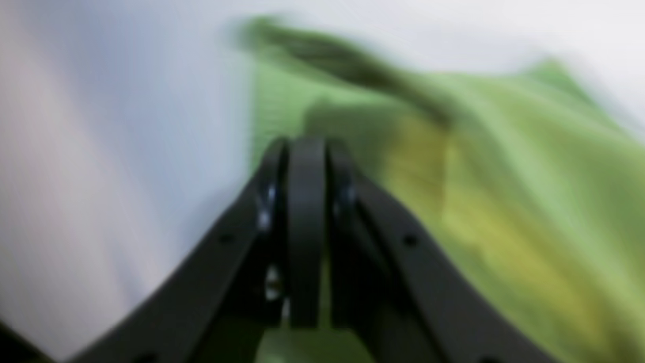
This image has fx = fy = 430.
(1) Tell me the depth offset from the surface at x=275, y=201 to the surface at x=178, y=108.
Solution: 11.1 centimetres.
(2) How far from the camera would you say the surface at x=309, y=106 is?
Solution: 17.0 centimetres.
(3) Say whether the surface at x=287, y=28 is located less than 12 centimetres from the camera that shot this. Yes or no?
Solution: No.
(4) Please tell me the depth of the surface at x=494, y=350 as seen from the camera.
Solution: 5.8 centimetres.
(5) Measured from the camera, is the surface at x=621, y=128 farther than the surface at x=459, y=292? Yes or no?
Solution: Yes.
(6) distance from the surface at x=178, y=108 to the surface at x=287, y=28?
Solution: 6.7 centimetres.
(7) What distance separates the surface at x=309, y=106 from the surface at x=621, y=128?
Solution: 10.5 centimetres.
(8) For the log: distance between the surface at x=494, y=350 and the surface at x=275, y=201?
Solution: 5.3 centimetres.
